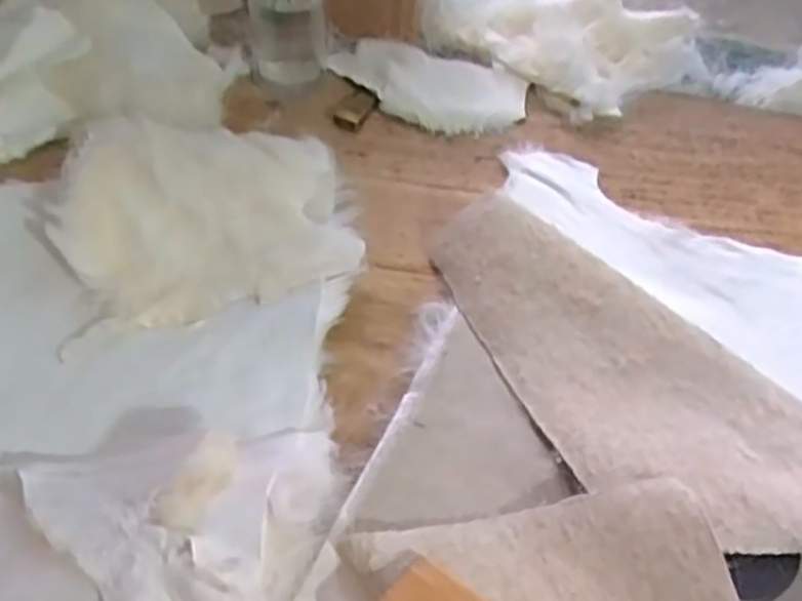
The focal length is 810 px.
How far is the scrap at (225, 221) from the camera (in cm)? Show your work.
Edges: (53, 209), (366, 249)
Physical span: about 20.7 cm
Apparent span = sqrt((366 - 53)^2 + (249 - 209)^2) = 316 px
Depth = focal length * physical span / apparent span = 810 * 20.7 / 316 = 53.1 cm
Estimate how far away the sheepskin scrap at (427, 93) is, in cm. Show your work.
Edges: (326, 62), (526, 116)
Physical span: about 17.3 cm
Apparent span = sqrt((526 - 326)^2 + (116 - 62)^2) = 207 px
Depth = focal length * physical span / apparent span = 810 * 17.3 / 207 = 67.7 cm
